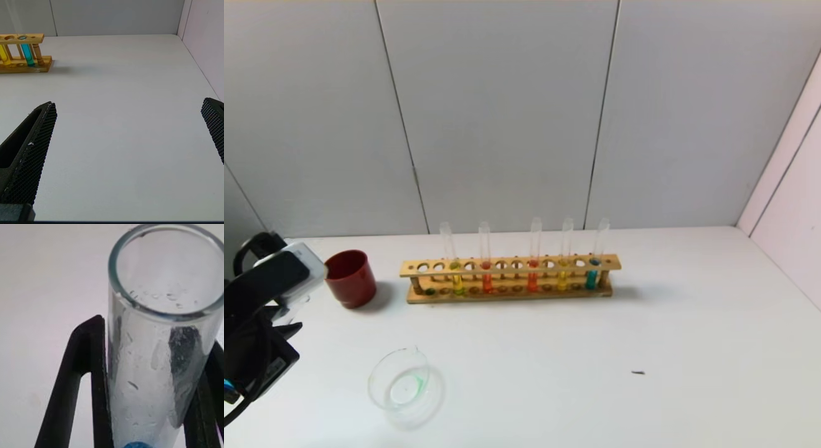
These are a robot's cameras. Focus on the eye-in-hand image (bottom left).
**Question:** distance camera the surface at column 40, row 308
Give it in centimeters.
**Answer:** It's roughly 40.1 cm from the lens.

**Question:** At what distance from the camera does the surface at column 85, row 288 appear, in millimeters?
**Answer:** Around 374 mm.

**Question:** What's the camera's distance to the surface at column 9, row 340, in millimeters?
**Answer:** Around 424 mm.

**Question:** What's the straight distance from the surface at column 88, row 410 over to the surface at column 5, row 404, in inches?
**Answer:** Around 3.8 in.

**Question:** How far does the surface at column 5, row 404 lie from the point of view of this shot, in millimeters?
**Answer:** 432 mm from the camera.

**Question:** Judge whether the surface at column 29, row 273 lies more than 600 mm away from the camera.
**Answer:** No.

